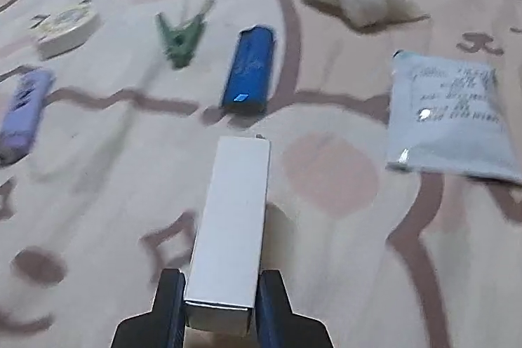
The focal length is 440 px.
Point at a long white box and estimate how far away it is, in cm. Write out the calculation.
Location: (231, 230)
Endpoints: (197, 229), (262, 237)
Size in the image = √((262 − 197)² + (237 − 229)²) = 65 px
Physical size ≈ 1.9 cm
Distance = focal length × physical size ÷ size in the image = 440 × 1.9 ÷ 65 = 12.9 cm
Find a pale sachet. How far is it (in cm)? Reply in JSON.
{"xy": [452, 118], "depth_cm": 18.9}
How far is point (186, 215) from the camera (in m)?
0.179
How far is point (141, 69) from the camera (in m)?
0.257
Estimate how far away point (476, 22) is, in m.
0.263
